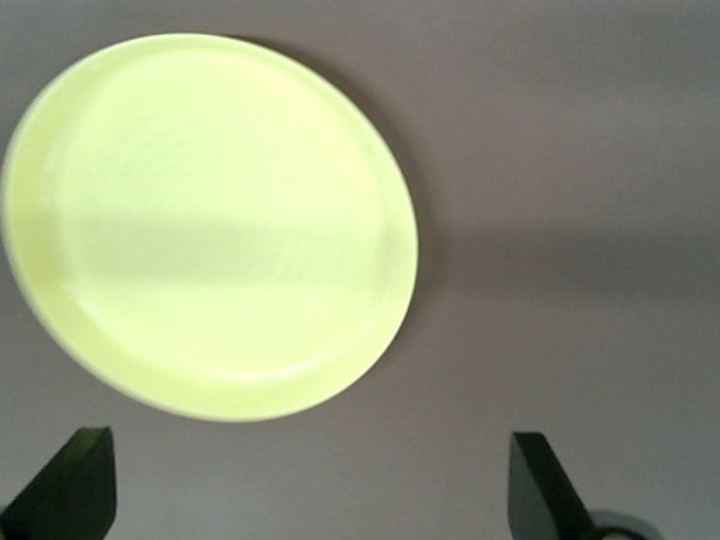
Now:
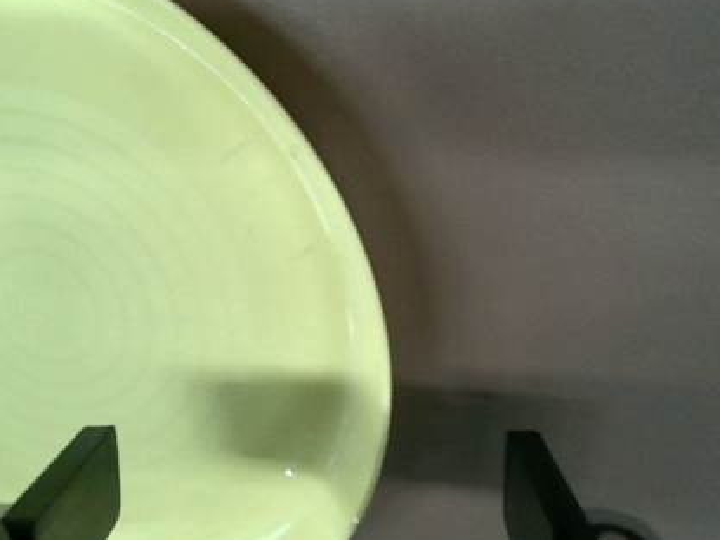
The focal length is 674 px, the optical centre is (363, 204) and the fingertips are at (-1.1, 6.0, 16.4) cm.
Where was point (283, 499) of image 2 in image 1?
[368, 309]
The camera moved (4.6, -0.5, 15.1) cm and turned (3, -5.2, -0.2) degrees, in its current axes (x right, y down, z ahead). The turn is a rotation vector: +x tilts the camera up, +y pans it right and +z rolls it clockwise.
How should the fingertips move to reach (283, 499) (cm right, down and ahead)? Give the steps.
Same point in image 1: (368, 309)
Lens distortion: small
With the camera's turn undone = (368, 309) rotated by (-3, 5.2, 0.2) degrees = (429, 346)
Disparity in y = 346 - 499 = -153 px
Pixels from centre = 346 - 204 = 142 px
Depth = (focal length * move down - pixels from centre * move ahead) / disparity = (674 * (-0.5) - 142 * 15.1) / (-153) = (-337 - 2144.2) / (-153) = -2481.2 / (-153) = 16.2 cm
Right of the camera = (x - centre x) * depth / focal length = (283 - 363) * 16.2 / 674 = -1.9 cm
Down from the camera = (y - centre y) * depth / focal length = (499 - 204) * 16.2 / 674 = 7.1 cm
From the fingertips = (right, down, depth) - fingertips = (-1.9, 7.1, 16.2) - (-1.1, 6.0, 16.4) = (-0.8, 1.1, -0.2) cm
Between the fingers? maybe
